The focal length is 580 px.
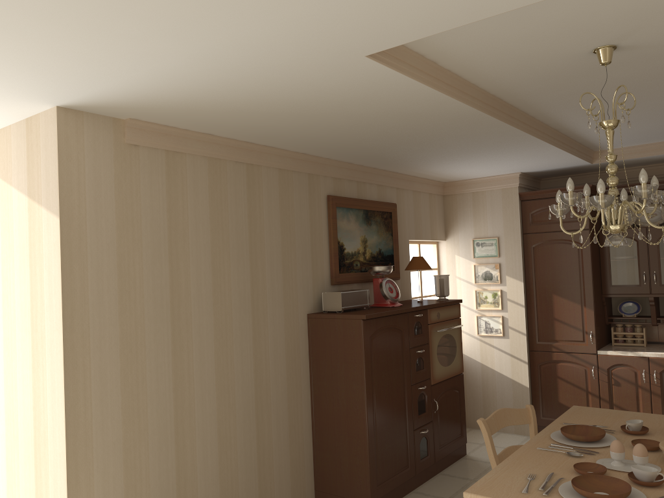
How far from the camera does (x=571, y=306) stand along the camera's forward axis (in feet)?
17.2

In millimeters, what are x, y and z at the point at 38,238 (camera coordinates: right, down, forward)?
(-1457, -50, 2854)

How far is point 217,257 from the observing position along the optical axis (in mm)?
3493

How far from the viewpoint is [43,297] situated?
282 centimetres

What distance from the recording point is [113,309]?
2927 mm

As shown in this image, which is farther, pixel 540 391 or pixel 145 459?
pixel 540 391

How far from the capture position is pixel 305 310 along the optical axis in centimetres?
412

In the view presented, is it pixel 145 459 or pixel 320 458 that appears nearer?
pixel 145 459

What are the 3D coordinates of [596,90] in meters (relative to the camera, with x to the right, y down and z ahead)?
(1.49, -0.89, 3.23)

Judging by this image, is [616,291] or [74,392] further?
[616,291]

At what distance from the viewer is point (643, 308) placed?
5418mm

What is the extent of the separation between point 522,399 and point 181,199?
3.86 metres

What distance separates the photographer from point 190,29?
6.42 feet

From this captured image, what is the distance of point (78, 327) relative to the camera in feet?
9.11

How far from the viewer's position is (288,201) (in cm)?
404

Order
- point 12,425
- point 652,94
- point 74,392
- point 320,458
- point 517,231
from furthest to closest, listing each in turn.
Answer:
point 517,231 → point 320,458 → point 652,94 → point 12,425 → point 74,392

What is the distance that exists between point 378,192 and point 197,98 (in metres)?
2.48

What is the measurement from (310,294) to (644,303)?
11.0ft

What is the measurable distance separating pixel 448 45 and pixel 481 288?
364cm

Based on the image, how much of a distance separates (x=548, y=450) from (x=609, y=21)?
74.4 inches

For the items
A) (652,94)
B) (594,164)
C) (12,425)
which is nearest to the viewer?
(12,425)

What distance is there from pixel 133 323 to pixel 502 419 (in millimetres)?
2061

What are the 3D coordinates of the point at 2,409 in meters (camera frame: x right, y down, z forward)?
(-1.77, 0.86, 3.09)
